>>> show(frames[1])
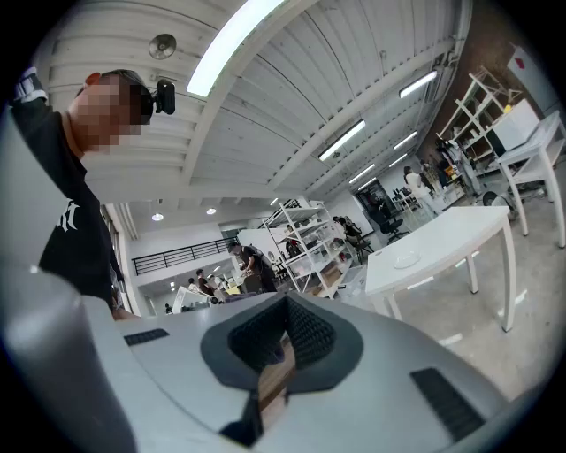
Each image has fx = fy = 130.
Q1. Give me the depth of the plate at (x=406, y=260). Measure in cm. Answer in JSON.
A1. {"result_cm": 59}

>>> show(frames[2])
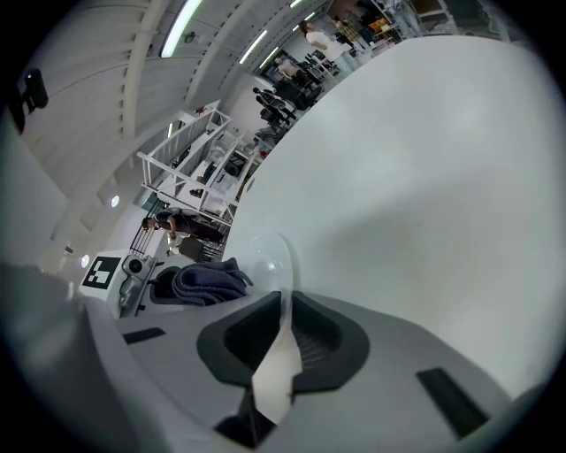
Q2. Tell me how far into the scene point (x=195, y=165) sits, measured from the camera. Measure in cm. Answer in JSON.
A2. {"result_cm": 204}

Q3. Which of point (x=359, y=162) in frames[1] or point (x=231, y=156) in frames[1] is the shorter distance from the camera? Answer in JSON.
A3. {"result": "point (x=231, y=156) in frames[1]"}

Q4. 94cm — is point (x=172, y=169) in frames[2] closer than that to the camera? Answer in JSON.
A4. {"result": false}

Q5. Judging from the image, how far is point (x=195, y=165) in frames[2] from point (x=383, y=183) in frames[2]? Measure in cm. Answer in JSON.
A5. {"result_cm": 281}

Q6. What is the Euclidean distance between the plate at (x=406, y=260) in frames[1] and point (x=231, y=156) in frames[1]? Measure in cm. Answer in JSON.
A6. {"result_cm": 268}

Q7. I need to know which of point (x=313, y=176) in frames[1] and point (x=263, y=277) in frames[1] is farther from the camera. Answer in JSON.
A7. {"result": "point (x=313, y=176) in frames[1]"}

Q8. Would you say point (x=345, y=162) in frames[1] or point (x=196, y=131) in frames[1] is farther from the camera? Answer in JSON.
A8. {"result": "point (x=345, y=162) in frames[1]"}

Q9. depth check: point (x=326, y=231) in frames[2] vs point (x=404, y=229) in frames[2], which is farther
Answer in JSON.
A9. {"result": "point (x=326, y=231) in frames[2]"}

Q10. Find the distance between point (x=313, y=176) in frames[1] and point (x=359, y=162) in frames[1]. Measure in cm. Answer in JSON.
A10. {"result_cm": 246}

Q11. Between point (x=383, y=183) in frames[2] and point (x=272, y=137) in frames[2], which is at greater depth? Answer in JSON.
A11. {"result": "point (x=272, y=137) in frames[2]"}

